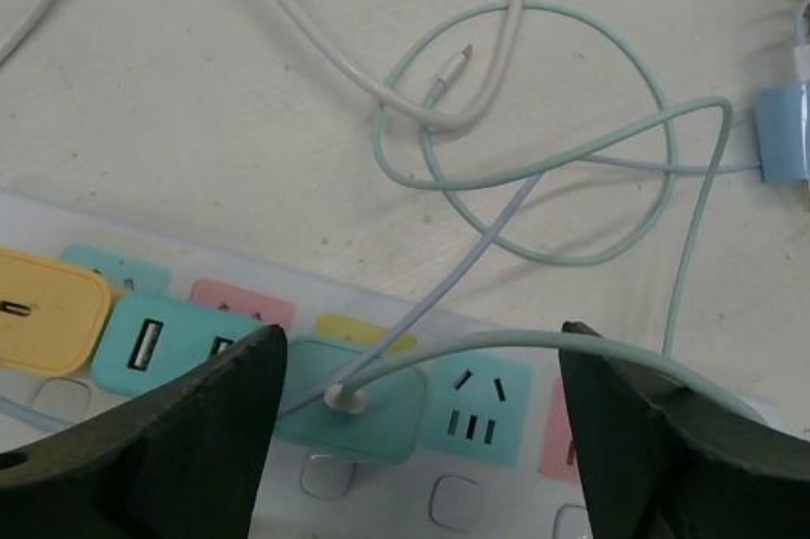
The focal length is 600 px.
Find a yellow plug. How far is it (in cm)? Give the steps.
Position in the image: (34, 313)
Endpoints: (14, 367), (39, 256)
Span in the image = sqrt((39 - 14)^2 + (367 - 256)^2) = 114 px
Real span: about 2.8 cm
Distance = focal length * real span / span in the image = 600 * 2.8 / 114 = 14.7 cm
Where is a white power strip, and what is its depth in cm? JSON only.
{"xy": [512, 521], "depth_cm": 18.3}
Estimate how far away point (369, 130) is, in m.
0.250
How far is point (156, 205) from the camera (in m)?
0.227
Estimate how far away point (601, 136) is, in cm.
26.8
